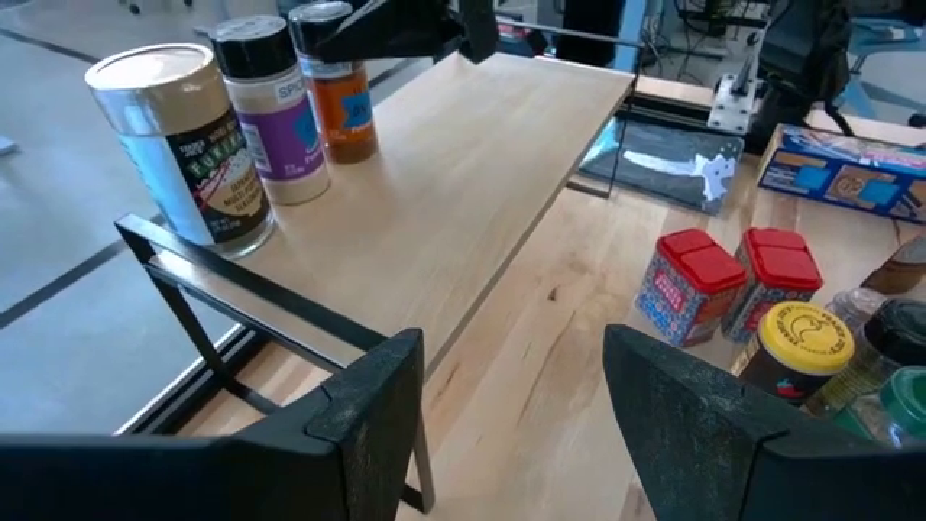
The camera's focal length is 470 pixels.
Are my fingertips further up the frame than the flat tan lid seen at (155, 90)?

No.

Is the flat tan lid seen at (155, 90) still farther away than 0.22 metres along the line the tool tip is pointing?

no

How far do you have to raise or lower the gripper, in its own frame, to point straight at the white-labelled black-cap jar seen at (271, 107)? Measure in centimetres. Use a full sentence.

The up/down offset of the white-labelled black-cap jar seen at (271, 107) from the tool axis, in the end effector's frame, is 5 centimetres up.

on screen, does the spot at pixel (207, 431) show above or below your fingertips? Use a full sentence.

The spot at pixel (207, 431) appears below the fingertips in the photo.

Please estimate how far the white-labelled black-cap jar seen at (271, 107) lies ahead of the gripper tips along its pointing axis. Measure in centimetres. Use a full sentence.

Measured along the approach axis, the fingertips are short of the white-labelled black-cap jar seen at (271, 107) by 20 centimetres.

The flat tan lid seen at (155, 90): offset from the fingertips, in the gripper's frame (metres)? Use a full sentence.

Using the gripper's own axes, the move from the fingertips to the flat tan lid seen at (155, 90) is 0.16 metres left, 0.06 metres up and 0.13 metres forward.

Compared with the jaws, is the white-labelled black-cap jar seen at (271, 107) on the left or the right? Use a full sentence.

Aligning the TCP with the white-labelled black-cap jar seen at (271, 107) requires a shift to the left.

